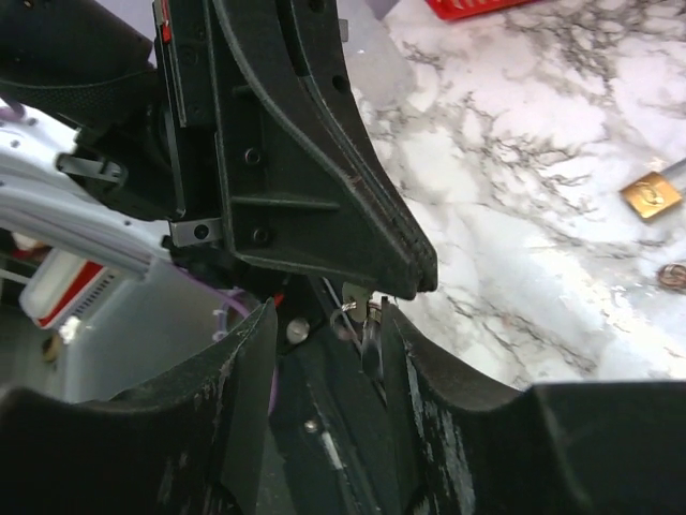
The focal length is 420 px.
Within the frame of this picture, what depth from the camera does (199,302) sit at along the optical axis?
1.986 feet

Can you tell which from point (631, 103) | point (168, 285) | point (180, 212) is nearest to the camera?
point (180, 212)

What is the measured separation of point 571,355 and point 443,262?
0.134 m

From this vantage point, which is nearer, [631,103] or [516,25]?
[631,103]

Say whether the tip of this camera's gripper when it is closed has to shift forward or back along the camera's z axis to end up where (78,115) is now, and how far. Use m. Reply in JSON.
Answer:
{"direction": "forward", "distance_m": 0.053}

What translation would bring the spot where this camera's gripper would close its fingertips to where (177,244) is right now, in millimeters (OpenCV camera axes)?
(-60, -26, 15)

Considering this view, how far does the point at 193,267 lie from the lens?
0.405 meters

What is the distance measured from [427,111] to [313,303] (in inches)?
9.96

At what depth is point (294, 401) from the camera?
0.427 m

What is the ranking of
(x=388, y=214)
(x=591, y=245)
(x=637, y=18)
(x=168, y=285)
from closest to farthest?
(x=388, y=214)
(x=591, y=245)
(x=637, y=18)
(x=168, y=285)

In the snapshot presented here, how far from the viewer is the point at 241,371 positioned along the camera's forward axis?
0.329ft

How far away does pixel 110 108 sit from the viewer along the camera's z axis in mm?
201

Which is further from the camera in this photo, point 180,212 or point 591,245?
point 591,245

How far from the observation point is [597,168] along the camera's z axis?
1.104 ft

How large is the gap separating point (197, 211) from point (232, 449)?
10.4 cm

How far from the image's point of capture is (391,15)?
59.9 cm

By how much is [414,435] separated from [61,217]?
69.4 cm

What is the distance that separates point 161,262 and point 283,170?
2.112ft

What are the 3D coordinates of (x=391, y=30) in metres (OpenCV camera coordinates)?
(0.064, -0.321, 0.586)

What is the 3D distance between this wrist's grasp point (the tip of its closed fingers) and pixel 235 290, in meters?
0.437

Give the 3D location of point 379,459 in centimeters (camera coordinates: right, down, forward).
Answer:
(2.9, 16.7, 35.0)

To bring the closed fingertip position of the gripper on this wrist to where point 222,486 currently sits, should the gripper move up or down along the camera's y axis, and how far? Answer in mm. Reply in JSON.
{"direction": "down", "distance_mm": 26}

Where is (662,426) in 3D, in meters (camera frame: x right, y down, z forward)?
(0.024, 0.013, 0.032)

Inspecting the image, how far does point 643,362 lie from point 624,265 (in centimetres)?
6.9

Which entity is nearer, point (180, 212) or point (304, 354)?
point (180, 212)

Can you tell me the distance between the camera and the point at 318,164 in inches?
5.49

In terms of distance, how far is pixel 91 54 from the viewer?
0.615 ft
